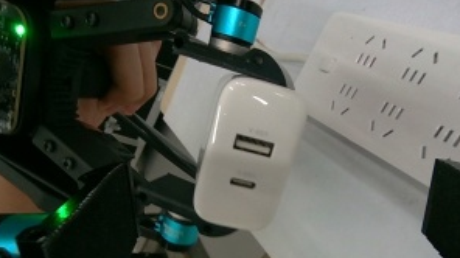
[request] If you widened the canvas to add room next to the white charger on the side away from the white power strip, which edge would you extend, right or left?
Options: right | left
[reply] left
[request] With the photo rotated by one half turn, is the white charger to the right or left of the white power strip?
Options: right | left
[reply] right
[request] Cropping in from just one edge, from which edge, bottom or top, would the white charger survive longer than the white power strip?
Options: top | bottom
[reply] top
